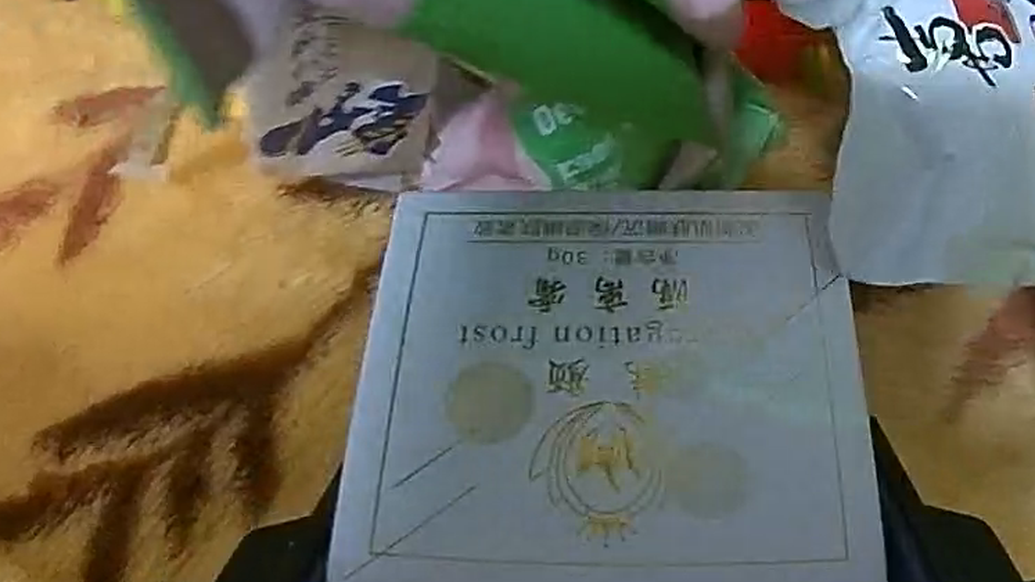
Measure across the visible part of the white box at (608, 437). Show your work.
Real span ≈ 6.2 cm
Edge pixels: (348, 439), (869, 435)
Span in the image = sqrt((869 - 348)^2 + (439 - 435)^2) = 521 px
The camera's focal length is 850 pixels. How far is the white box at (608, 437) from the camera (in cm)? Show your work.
Distance = focal length * real span / span in the image = 850 * 6.2 / 521 = 10.1 cm
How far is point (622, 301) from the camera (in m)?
0.108
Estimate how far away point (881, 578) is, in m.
0.085
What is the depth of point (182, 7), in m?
0.076
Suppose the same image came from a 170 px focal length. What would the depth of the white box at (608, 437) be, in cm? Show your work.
Distance = focal length * real span / span in the image = 170 * 6.2 / 521 = 2.0 cm
